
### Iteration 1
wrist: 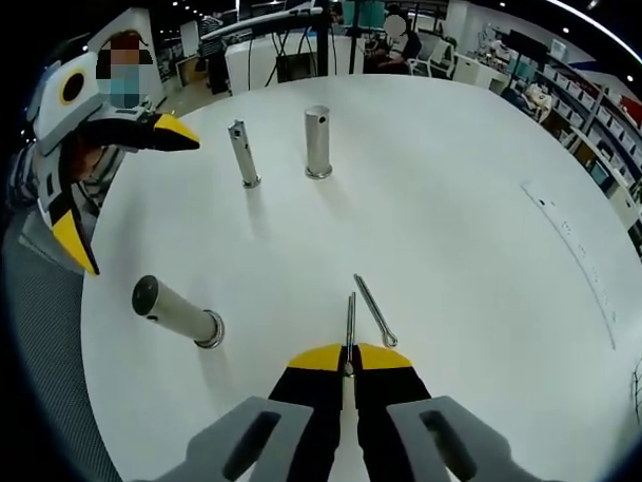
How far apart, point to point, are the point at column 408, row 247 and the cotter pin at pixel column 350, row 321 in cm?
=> 7.1 cm

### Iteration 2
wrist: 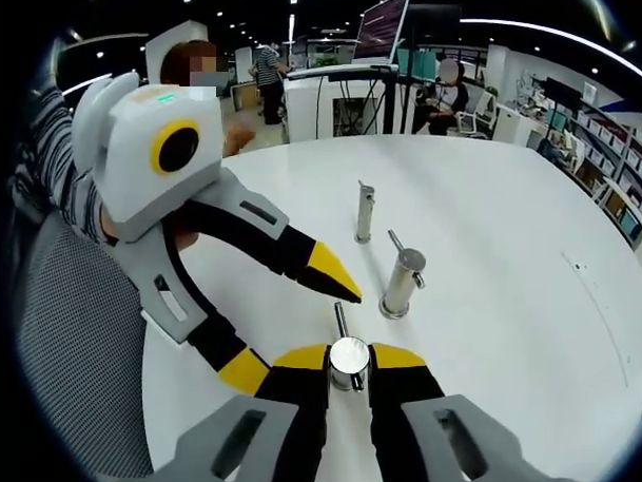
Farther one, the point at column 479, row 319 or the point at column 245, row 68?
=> The point at column 245, row 68
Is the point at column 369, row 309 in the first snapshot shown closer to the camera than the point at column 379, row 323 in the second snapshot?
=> Yes
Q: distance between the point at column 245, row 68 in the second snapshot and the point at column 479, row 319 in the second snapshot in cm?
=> 559.8 cm
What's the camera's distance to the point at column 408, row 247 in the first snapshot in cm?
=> 16.0 cm
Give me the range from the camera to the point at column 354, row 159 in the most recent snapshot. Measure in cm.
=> 38.8 cm
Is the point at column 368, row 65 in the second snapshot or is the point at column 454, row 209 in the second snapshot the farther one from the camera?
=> The point at column 368, row 65 in the second snapshot
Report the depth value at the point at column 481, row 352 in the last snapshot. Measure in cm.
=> 13.6 cm
